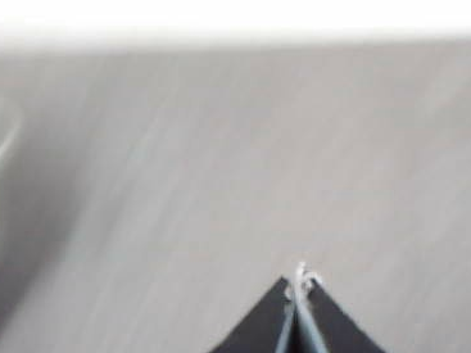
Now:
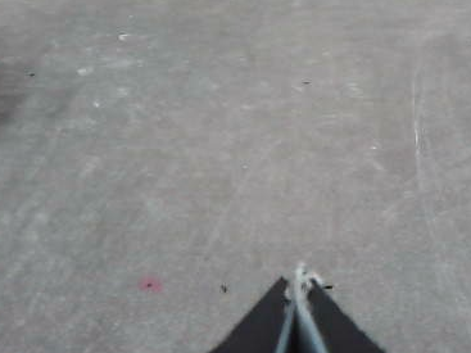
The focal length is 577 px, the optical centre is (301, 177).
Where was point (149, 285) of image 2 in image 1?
out of view
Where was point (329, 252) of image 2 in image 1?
out of view
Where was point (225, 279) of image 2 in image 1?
out of view
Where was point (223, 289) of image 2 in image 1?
out of view
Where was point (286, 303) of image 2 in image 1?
on the gripper
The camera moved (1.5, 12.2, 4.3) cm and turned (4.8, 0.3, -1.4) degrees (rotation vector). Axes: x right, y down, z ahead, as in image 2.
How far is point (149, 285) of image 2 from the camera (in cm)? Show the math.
Same point in image 1: out of view, so can't triangulate
Depth ~ 29.0 cm
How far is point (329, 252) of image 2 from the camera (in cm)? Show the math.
Same point in image 1: out of view, so can't triangulate
Depth ~ 32.0 cm
